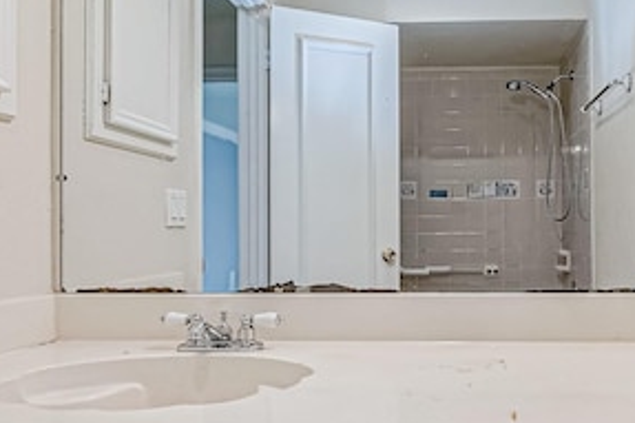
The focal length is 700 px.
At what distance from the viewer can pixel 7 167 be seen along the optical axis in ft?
4.88

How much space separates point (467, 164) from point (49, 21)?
98cm

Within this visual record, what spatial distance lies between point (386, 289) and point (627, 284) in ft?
1.70

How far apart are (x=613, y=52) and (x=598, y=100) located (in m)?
0.11

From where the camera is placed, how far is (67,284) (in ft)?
5.39

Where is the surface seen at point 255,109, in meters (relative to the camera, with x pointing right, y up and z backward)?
(-0.14, 0.24, -1.65)

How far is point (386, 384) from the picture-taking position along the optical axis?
3.69 ft

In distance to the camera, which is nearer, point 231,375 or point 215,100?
point 231,375

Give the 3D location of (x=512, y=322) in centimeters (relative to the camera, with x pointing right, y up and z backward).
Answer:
(42, -23, -146)

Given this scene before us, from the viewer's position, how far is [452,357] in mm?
1306

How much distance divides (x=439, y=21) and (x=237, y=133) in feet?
1.74

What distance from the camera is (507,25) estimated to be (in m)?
1.49

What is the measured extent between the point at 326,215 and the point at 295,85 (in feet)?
1.02

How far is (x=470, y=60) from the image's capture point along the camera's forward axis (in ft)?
4.92

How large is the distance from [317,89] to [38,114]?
1.95 ft

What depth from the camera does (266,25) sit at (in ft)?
5.35

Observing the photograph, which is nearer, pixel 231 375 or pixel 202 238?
pixel 231 375

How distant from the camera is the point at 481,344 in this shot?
56.3 inches

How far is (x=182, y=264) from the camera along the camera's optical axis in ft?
5.38

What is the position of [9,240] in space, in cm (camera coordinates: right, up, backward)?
(-60, -5, -150)
